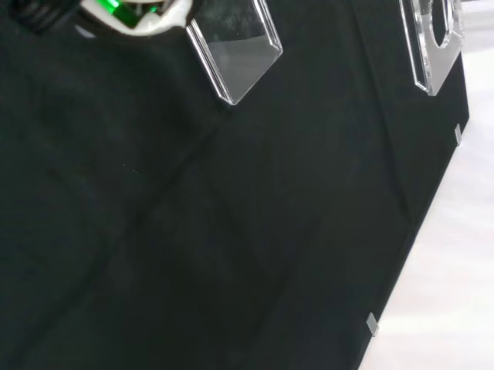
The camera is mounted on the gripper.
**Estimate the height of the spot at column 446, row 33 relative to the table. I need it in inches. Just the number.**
7.1

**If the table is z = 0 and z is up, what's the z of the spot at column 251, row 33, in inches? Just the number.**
0.0

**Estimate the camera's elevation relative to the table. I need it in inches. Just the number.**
11.8

